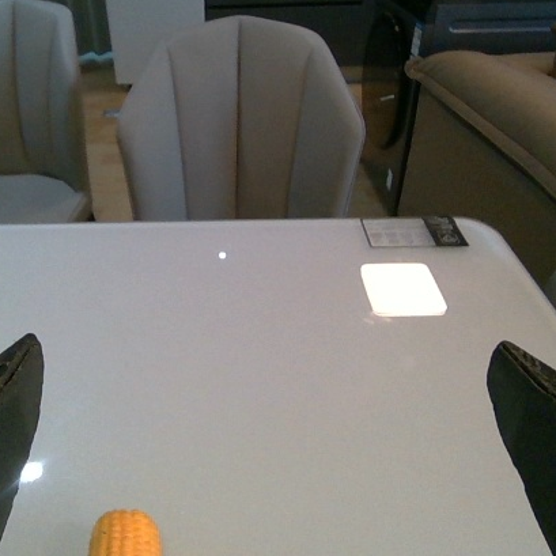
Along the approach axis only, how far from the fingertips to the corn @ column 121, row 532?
about 14 cm
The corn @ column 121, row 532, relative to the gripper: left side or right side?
left
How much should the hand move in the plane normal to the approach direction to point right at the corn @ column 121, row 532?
left 8 cm, down 29 cm
